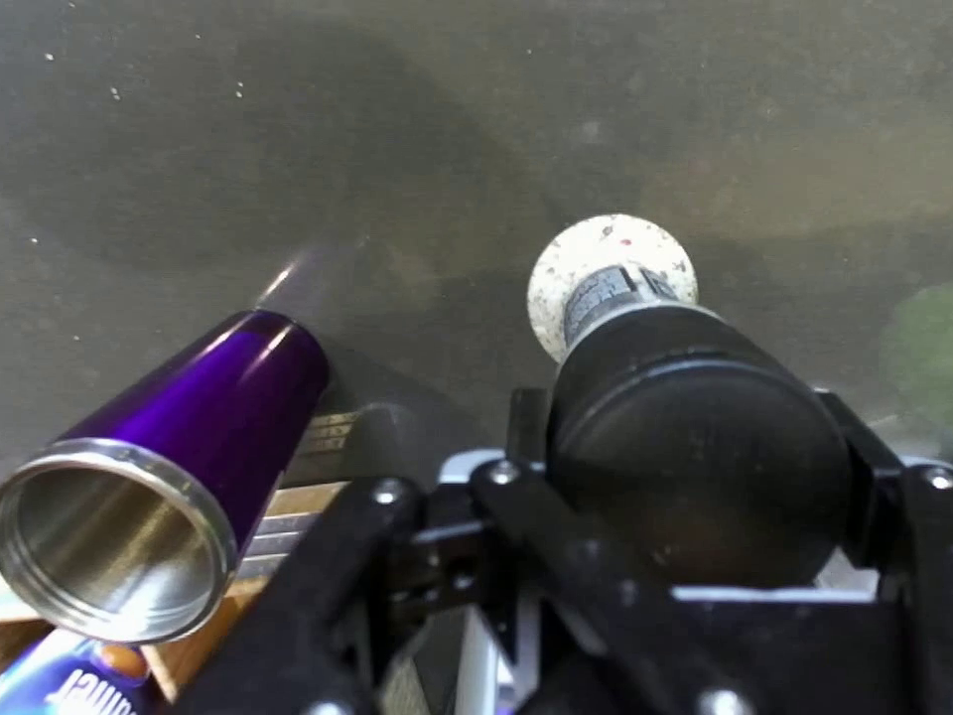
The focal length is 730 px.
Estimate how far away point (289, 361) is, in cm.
35.8
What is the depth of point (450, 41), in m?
0.328
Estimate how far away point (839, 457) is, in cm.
13.2
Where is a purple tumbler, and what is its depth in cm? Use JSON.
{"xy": [207, 427], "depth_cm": 28.2}
